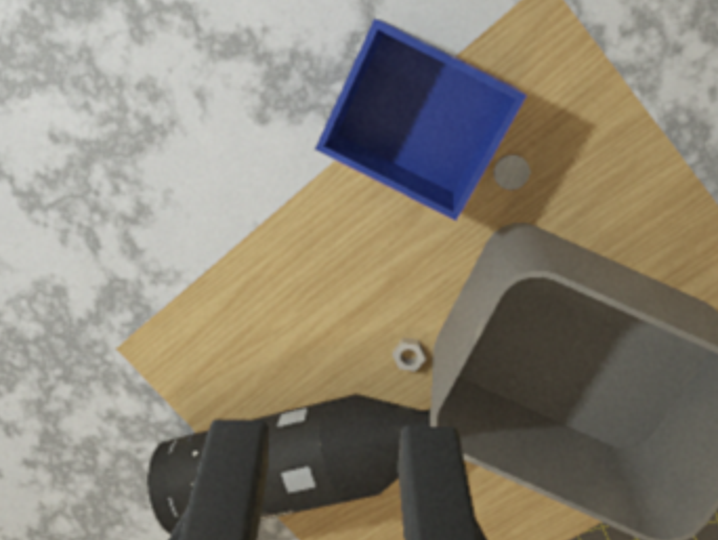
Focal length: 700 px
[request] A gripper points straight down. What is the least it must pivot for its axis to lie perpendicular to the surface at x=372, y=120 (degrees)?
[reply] 0
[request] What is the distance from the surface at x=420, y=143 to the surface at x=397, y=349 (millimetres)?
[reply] 139
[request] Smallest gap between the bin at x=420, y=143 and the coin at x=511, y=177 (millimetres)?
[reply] 11
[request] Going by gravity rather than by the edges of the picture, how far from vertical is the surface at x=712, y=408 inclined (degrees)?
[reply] 0
